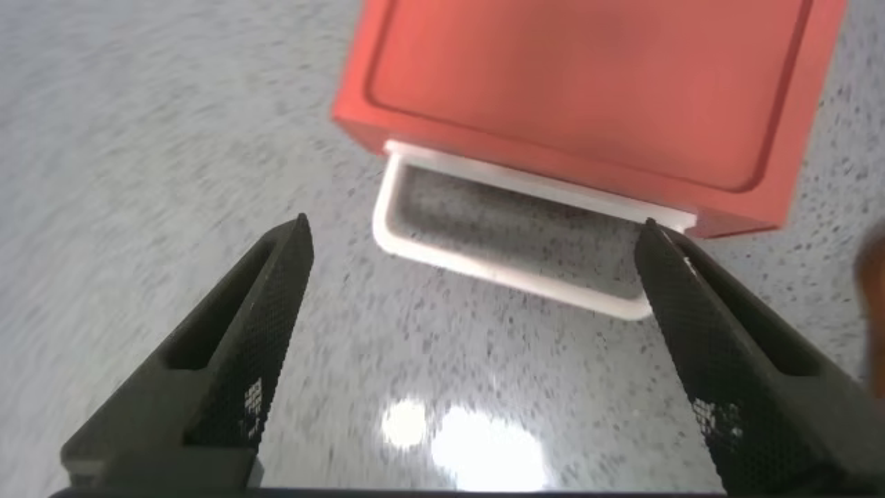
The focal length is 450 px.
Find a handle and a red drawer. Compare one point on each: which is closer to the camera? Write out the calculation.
Handle: at (501, 273), depth: about 22.4 cm
Red drawer: at (581, 96), depth: about 19.3 cm
Compare the depths: 19.3 < 22.4
Answer: red drawer
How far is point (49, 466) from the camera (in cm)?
30.6
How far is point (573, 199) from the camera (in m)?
0.21
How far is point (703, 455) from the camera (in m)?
0.25
